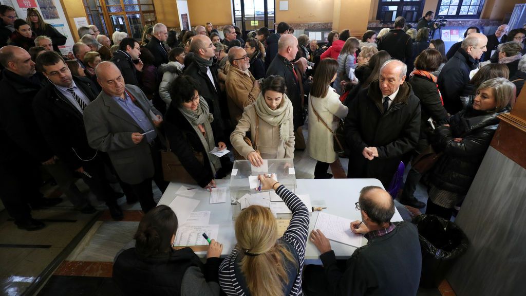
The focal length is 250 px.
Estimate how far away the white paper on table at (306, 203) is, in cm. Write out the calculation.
Endpoints: (299, 194), (311, 212)
Physical span: about 16.2 cm
Apparent span = sqrt((311 - 299)^2 + (212 - 194)^2) = 22 px
Depth = focal length * physical span / apparent span = 250 * 16.2 / 22 = 184.1 cm
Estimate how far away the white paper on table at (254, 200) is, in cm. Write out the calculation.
Endpoints: (237, 201), (270, 199)
Physical span: about 23.8 cm
Apparent span = sqrt((270 - 237)^2 + (201 - 199)^2) = 33 px
Depth = focal length * physical span / apparent span = 250 * 23.8 / 33 = 180.3 cm
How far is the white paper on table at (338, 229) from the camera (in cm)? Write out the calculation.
Endpoints: (315, 223), (363, 237)
Physical span: about 34.1 cm
Apparent span = sqrt((363 - 315)^2 + (237 - 223)^2) = 50 px
Depth = focal length * physical span / apparent span = 250 * 34.1 / 50 = 170.5 cm
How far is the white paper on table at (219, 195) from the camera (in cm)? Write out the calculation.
Endpoints: (210, 195), (226, 195)
Physical span: about 13.5 cm
Apparent span = 226 - 210 = 16 px
Depth = focal length * physical span / apparent span = 250 * 13.5 / 16 = 210.9 cm
